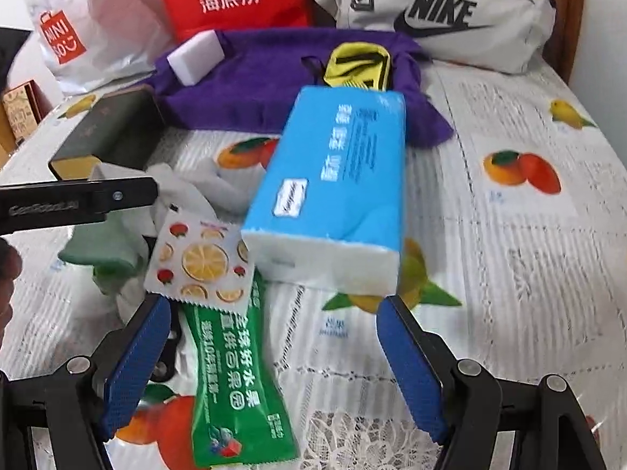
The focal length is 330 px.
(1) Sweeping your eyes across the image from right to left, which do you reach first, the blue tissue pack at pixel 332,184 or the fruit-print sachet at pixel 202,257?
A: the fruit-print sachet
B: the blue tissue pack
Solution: B
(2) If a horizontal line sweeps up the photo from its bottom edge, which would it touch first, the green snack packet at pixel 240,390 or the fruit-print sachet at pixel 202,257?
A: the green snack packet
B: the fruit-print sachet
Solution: A
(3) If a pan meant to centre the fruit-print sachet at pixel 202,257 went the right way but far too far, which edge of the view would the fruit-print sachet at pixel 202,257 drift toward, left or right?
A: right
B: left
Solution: A
